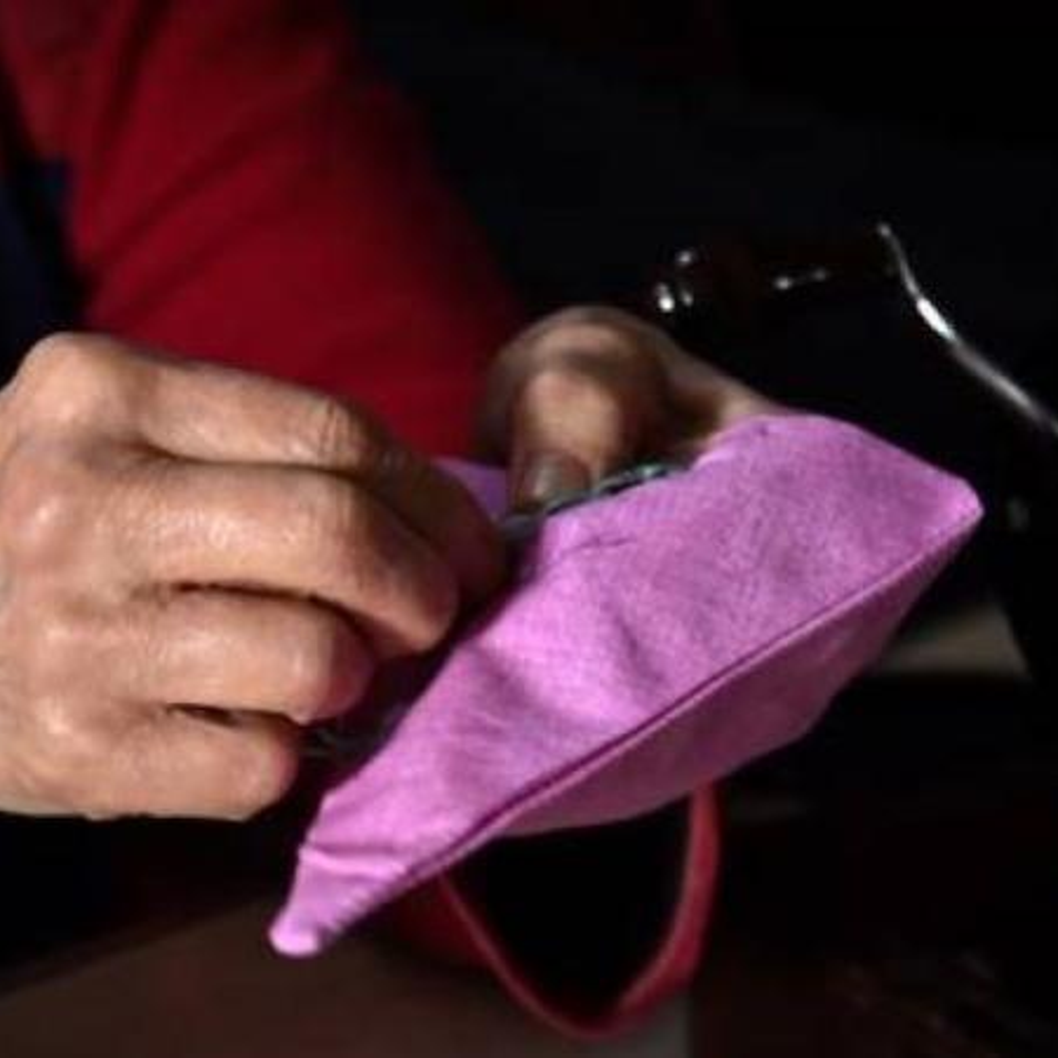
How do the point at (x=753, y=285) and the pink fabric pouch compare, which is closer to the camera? pink fabric pouch
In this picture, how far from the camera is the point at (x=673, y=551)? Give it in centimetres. 53.4
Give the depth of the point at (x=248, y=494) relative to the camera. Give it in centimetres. 51.0
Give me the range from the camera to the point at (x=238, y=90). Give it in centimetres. 76.4
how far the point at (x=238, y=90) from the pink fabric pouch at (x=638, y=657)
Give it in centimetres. 27.1
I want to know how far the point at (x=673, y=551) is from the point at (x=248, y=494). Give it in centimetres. 6.6
